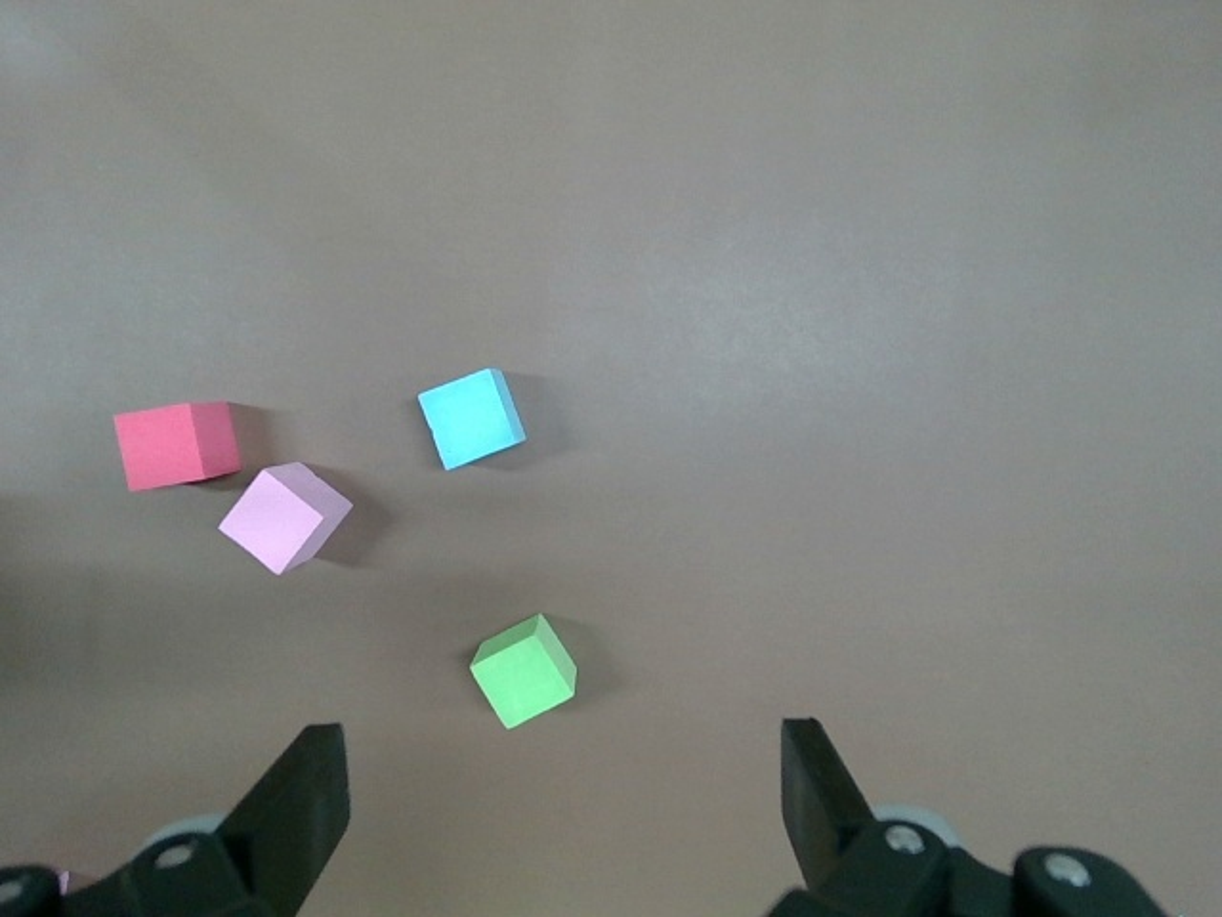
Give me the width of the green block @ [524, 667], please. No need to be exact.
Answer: around 3 in
